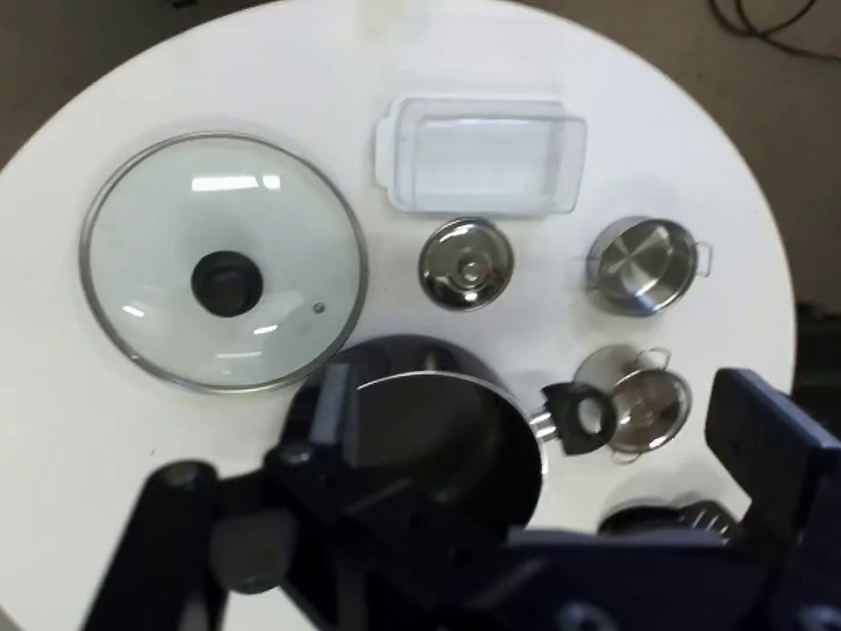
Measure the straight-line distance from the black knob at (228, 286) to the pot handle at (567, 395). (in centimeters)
31.6

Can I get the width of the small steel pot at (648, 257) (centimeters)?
8.7

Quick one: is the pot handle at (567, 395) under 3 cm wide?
no

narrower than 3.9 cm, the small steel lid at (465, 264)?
no

